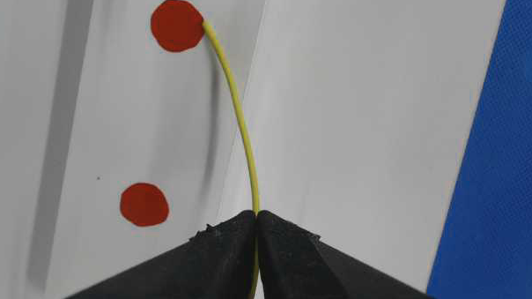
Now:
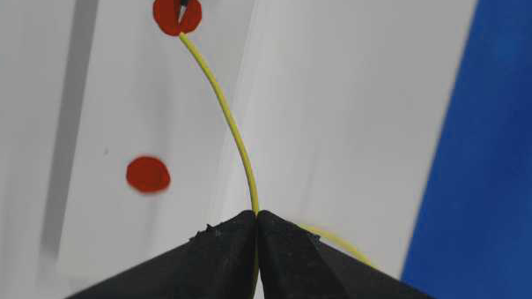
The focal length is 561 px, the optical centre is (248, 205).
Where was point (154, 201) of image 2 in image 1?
[151, 235]
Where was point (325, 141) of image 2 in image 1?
[338, 168]
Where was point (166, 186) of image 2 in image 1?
[165, 219]
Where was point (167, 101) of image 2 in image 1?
[167, 125]
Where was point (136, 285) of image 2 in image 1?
on the gripper
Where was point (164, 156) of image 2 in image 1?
[162, 185]
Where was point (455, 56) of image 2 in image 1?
[481, 77]
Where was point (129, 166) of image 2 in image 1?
[123, 194]
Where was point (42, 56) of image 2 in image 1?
[29, 73]
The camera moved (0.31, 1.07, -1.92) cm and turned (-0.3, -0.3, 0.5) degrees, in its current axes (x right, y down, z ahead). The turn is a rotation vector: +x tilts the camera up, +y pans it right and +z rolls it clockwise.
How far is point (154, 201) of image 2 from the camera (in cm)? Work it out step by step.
In image 1: (151, 235)
Lens distortion: small
With the camera's turn undone = (151, 235) rotated by (0.3, 0.3, -0.5) degrees = (154, 233)
Disparity in y = 233 - 201 = 32 px
Pixels from centre = 233 - 205 = 28 px
Depth = (focal length * move down - pixels from centre * move ahead) / disparity = (561 * 1.07 - 28 * (-1.92)) / 32 = (600.27 - (-53.76)) / 32 = 654.03 / 32 = 20.4 cm
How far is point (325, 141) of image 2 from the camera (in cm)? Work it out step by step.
In image 1: (338, 168)
Lens distortion: small
With the camera's turn undone = (338, 168) rotated by (0.3, 0.3, -0.5) degrees = (341, 164)
Disparity in y = 164 - 141 = 23 px
Pixels from centre = 164 - 205 = -41 px
Depth = (focal length * move down - pixels from centre * move ahead) / disparity = (561 * 1.07 - (-41) * (-1.92)) / 23 = (600.27 - 78.72) / 23 = 521.55 / 23 = 22.7 cm
